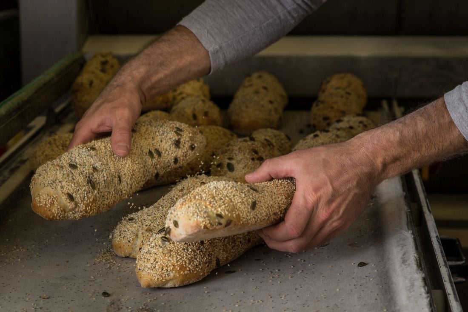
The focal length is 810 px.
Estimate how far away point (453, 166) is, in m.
1.56
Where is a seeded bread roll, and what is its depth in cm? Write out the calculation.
Location: (110, 172)
Edges: (32, 204), (199, 133)
Size in the image = sqrt((199 - 32)^2 + (204 - 133)^2) = 181 px
True size ≈ 24.0 cm
Depth = focal length * true size / size in the image = 810 * 24.0 / 181 = 107.4 cm
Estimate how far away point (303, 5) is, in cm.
127.5
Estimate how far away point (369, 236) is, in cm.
106.6
